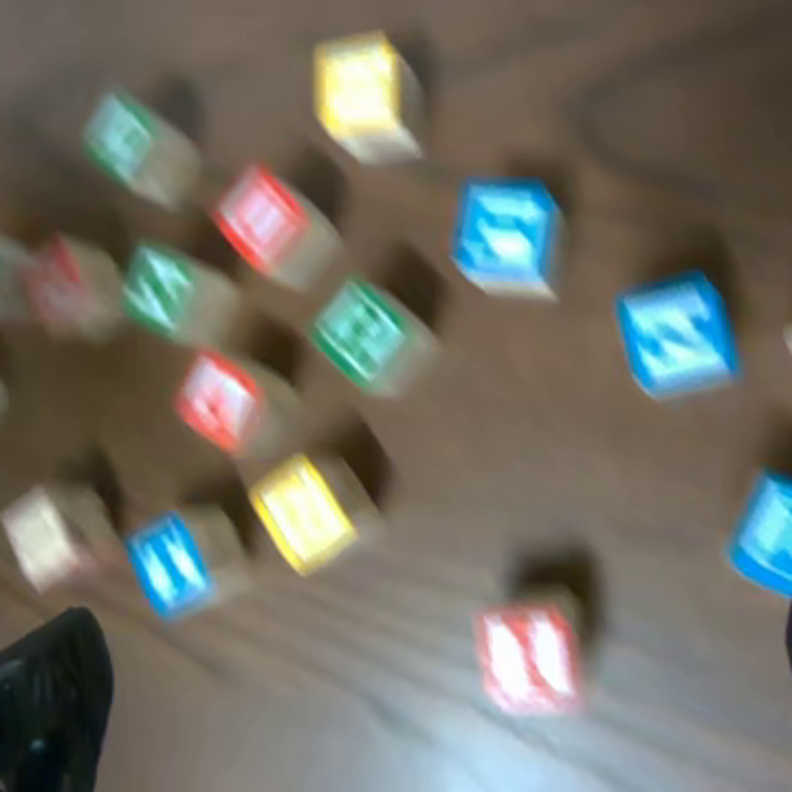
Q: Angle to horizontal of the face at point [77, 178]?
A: 0°
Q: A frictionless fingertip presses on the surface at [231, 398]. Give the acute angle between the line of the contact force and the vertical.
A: 1°
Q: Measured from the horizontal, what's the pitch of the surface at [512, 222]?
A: 1°
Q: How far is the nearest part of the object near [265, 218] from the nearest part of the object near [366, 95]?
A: 2.5 cm
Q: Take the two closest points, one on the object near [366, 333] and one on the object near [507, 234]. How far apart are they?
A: 2.4 cm
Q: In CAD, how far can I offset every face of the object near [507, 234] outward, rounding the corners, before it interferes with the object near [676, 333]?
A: 2.5 cm
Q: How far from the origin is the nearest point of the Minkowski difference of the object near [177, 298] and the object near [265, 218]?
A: 1.7 cm
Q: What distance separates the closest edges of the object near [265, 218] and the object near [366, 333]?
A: 3.0 cm
